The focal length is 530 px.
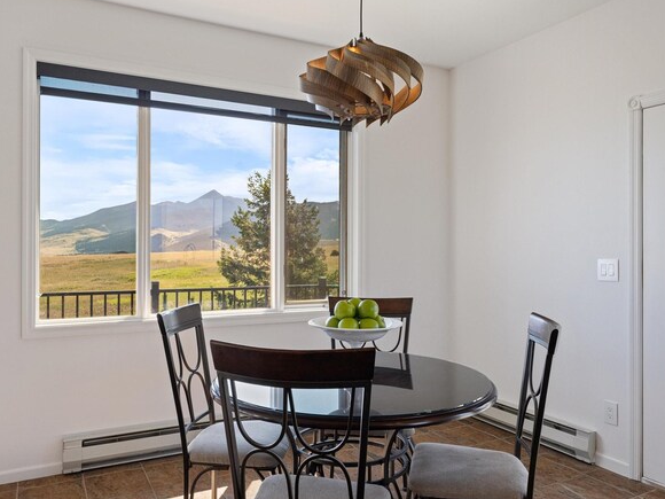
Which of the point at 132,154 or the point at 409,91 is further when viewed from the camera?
the point at 132,154

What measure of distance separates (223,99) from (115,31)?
0.71 meters

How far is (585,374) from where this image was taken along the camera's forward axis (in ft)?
10.5

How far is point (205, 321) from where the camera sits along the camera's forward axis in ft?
10.8

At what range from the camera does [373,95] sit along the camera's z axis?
1825 millimetres

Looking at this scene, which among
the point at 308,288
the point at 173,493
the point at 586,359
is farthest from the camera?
the point at 308,288

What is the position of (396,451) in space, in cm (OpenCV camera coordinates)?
(26, 83, 218)

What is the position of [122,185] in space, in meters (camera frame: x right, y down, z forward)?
(-1.27, -0.39, 3.19)

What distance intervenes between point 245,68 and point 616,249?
2.50m

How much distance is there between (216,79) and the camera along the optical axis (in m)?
3.33

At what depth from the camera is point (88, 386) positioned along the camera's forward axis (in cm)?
301

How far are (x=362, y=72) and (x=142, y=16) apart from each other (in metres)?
1.95

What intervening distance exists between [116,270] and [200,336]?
3.17 feet

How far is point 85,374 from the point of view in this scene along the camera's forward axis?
3000 mm

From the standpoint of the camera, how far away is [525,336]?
3620 mm

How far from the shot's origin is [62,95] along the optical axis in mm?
2971

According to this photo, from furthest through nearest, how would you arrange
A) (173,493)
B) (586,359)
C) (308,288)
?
(308,288) > (586,359) > (173,493)

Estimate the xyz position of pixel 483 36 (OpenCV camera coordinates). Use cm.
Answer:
(101, -143, 357)

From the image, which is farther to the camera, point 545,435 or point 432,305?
point 432,305

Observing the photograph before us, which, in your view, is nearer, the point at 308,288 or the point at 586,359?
the point at 586,359

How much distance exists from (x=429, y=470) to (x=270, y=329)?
1.84 meters

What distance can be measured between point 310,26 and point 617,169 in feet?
6.68

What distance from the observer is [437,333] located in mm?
4203
